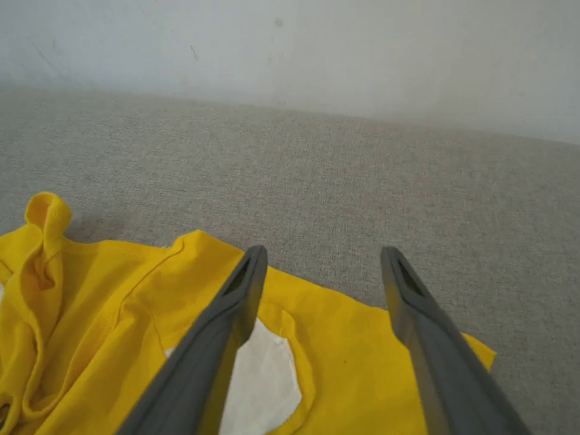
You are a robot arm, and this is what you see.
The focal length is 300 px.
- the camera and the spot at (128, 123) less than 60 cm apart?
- yes
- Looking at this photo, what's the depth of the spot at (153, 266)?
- 18.8 cm
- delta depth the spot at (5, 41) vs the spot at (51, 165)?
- 20.9 cm
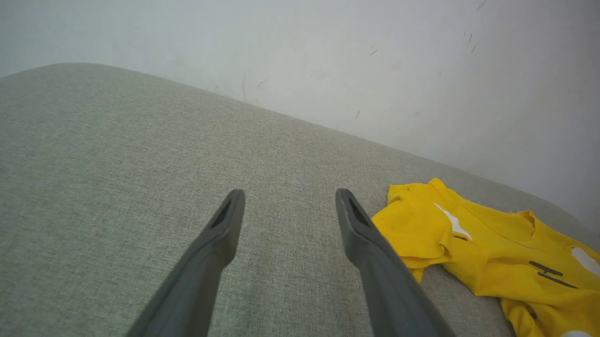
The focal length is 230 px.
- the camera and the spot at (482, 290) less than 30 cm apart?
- yes
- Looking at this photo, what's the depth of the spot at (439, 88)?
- 47.7 cm
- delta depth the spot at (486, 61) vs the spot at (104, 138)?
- 22.5 cm
